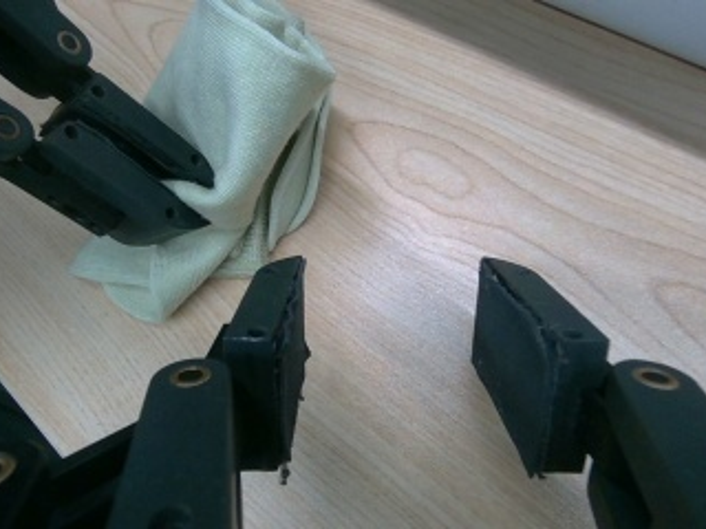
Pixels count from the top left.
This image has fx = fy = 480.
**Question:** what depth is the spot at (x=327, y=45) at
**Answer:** From the viewpoint of this photo, the spot at (x=327, y=45) is 16.8 cm away.

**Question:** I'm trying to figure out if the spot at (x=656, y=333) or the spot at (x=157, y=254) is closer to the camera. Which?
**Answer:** In the comparison between the spot at (x=656, y=333) and the spot at (x=157, y=254), the closer to the camera is the spot at (x=656, y=333).

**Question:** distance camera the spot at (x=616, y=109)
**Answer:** The distance between the lens and the spot at (x=616, y=109) is 13.9 cm.

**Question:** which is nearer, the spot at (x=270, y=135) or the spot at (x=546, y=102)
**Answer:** For the spot at (x=270, y=135) versus the spot at (x=546, y=102), closer to the camera is the spot at (x=270, y=135).

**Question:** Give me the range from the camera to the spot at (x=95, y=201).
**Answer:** The spot at (x=95, y=201) is at a depth of 11.3 cm.

